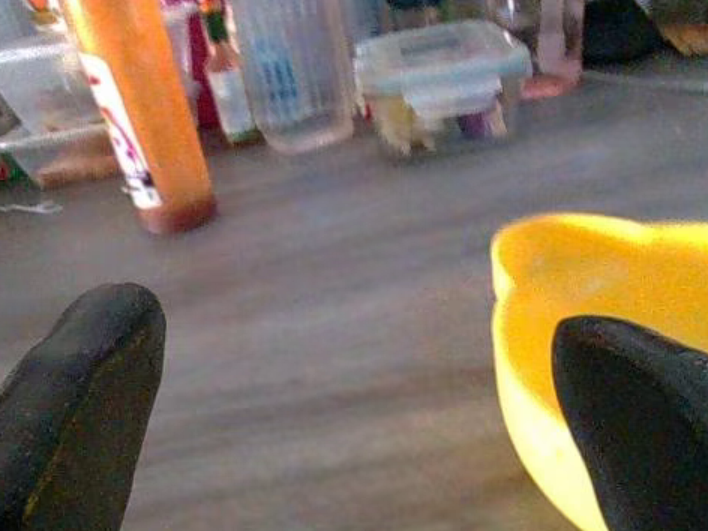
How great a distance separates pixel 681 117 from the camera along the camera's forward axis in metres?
0.416

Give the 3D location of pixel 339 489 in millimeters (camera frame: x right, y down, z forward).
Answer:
(-4, 71, 191)

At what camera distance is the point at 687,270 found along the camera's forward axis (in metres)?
0.189

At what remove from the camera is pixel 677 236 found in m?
0.190

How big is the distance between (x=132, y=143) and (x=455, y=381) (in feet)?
0.787

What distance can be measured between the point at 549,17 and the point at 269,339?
37.3cm

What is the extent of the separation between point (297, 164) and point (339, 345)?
9.15 inches

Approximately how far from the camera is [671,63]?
517 mm

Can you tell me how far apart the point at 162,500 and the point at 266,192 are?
0.257m

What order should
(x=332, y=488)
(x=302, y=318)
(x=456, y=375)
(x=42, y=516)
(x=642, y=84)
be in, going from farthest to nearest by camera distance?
(x=642, y=84)
(x=302, y=318)
(x=456, y=375)
(x=332, y=488)
(x=42, y=516)

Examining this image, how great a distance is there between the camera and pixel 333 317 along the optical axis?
0.900 ft

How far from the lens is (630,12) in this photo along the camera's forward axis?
53.9cm

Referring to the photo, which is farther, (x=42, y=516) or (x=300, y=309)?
(x=300, y=309)

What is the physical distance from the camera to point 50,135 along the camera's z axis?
1.594 feet

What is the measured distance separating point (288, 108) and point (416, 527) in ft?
1.217

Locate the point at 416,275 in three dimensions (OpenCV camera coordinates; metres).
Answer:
(0.030, 0.005, 0.295)

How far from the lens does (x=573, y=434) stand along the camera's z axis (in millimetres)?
98

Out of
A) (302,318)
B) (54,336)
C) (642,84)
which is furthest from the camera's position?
(642,84)

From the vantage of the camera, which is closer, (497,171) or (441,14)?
(497,171)

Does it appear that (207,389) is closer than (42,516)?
No

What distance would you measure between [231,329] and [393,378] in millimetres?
86

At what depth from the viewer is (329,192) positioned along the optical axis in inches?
15.89

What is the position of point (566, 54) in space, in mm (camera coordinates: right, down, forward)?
(170, -169, 507)
